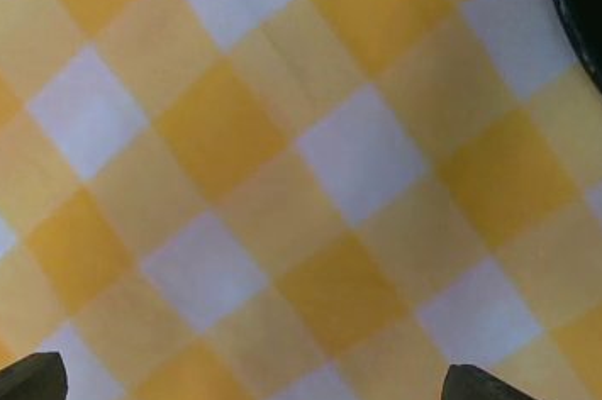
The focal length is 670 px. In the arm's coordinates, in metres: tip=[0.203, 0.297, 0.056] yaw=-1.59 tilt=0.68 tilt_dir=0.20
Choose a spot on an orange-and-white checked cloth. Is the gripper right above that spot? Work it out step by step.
Orange-and-white checked cloth: at (272, 156)
Where the gripper would land: (275, 334)
Error right in the image ≈ -0.001 m
Error up in the image ≈ 0.049 m
Image right, in the arm's axes = (cos(yaw), sin(yaw)) = (cos(-1.59), sin(-1.59)) = (-0.019, -1.000)
Image up, in the arm's axes = (-sin(yaw), cos(yaw)) = (1.000, -0.019)
Move = error right × image right + error up × image up = -0.001 × (-0.019, -1.000) + 0.049 × (1.000, -0.019) = (0.049, 0.000) m
New position = tip + move = (0.203, 0.297) + (0.049, 0.000) = (0.252, 0.297) m
Length of the move = √(0.049² + 0.000²) = 0.049 m
Lined up (within 0.02 m)? 0.049 ≥ 0.02, so no
